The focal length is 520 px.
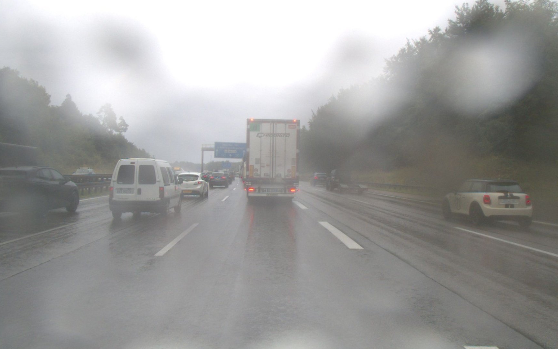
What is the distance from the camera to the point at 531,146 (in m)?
37.1

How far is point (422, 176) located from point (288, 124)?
30.2 meters

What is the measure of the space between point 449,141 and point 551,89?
21779 mm

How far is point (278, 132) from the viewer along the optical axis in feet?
82.8

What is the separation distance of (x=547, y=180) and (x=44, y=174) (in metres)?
31.4

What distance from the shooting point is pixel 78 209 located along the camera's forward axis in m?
15.9

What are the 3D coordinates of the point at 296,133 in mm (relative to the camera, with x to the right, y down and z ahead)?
(942, -2042, 27376)

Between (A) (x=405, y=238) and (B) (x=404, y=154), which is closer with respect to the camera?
(A) (x=405, y=238)

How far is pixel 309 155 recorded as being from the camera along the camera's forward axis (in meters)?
25.3

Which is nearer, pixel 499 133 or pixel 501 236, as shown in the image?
pixel 501 236

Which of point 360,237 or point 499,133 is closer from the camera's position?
point 360,237

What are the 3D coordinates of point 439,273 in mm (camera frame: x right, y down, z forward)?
(2487, 1455, 8077)

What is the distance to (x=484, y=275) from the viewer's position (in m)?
7.91

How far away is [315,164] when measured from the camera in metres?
25.4

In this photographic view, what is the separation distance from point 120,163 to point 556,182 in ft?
96.2

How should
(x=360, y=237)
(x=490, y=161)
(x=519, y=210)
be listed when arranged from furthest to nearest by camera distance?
(x=490, y=161) > (x=519, y=210) > (x=360, y=237)

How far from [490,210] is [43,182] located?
13.4 metres

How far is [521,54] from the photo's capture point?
40.9 m

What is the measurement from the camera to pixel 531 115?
35.2 m

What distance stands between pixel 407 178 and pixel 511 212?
41.6m

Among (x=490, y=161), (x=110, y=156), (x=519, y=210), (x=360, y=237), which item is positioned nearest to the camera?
(x=360, y=237)

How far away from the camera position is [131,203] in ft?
53.1

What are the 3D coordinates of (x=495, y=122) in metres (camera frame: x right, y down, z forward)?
(15.58, -3.55, 37.58)
